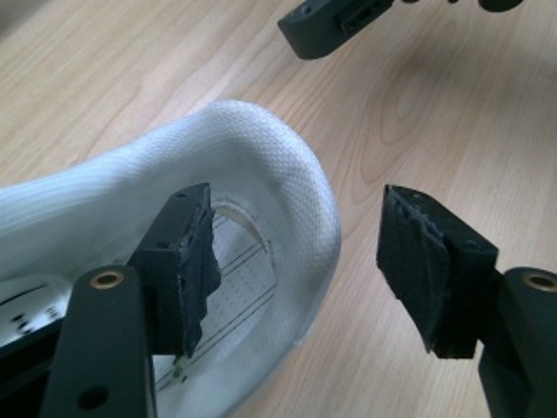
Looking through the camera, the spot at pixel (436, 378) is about 18.7 cm away.
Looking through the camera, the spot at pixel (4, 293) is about 10.7 cm away.
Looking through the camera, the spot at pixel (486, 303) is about 7.7 cm away.
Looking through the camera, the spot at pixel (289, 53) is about 22.8 cm away.
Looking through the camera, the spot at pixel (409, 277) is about 9.3 cm away.
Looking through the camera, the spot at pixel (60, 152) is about 17.4 cm away.
